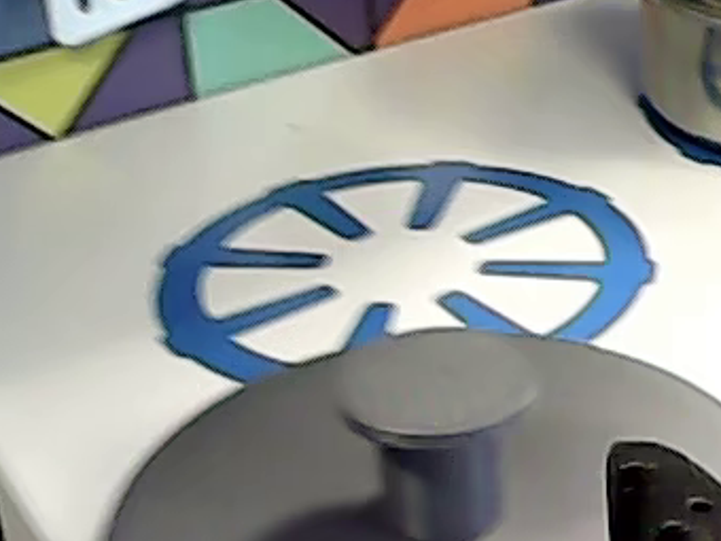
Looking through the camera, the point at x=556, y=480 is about 19.5 cm away.
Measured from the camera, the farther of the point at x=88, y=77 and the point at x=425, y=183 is the point at x=88, y=77.
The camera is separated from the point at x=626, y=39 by 38.3 cm.
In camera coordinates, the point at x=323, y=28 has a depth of 38.6 cm.
